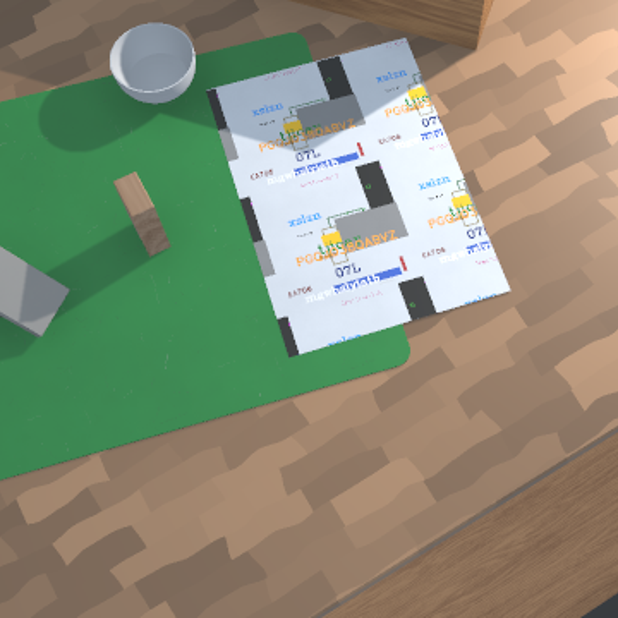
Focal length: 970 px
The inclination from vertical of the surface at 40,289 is 54 degrees.
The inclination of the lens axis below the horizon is 67 degrees.
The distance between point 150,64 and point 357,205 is 10.2 inches.
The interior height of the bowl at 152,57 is 1.3 inches.
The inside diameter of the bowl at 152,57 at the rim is 3.1 inches.
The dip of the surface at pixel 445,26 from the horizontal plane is 90 degrees.
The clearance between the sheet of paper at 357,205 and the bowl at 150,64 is 0.7 inches.
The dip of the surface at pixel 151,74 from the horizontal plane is 0 degrees.
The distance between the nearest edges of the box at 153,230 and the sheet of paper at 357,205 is 2.9 inches.
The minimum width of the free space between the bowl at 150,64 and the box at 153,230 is 4.2 inches.
